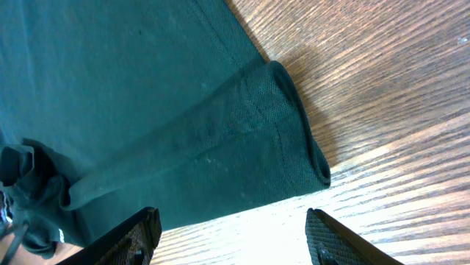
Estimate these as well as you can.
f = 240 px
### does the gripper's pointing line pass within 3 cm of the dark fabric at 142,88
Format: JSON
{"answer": false}

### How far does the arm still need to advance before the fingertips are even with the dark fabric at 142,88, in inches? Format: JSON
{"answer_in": 4.5}

